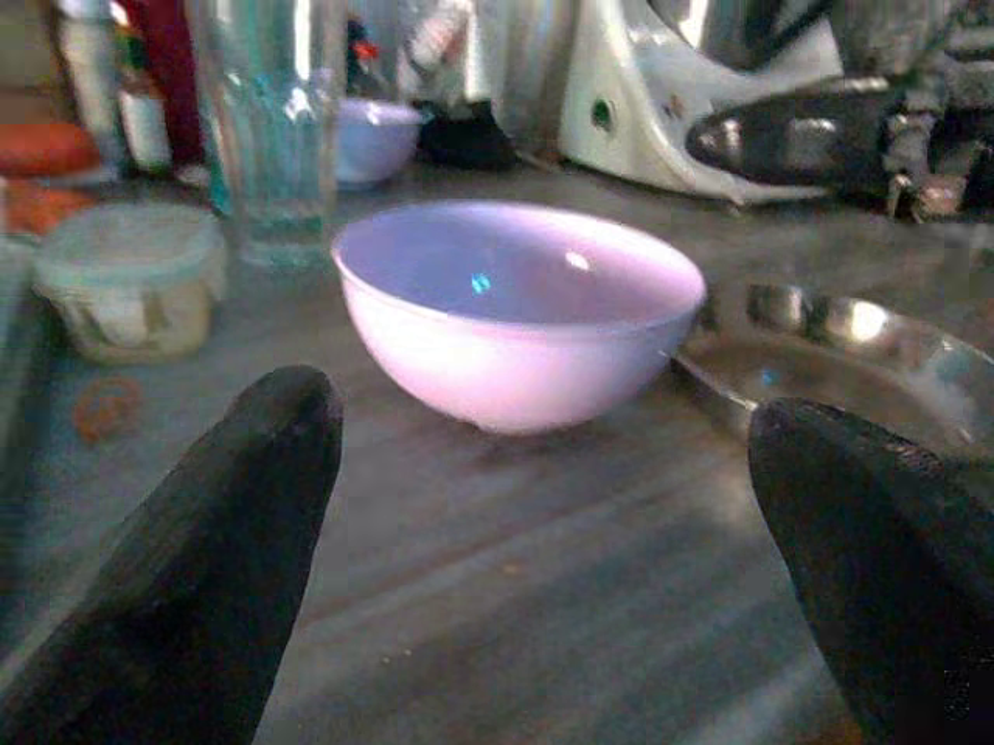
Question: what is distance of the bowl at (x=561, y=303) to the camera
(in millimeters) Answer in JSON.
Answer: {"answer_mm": 298}

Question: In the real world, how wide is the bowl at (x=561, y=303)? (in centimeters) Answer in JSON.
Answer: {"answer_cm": 11.4}

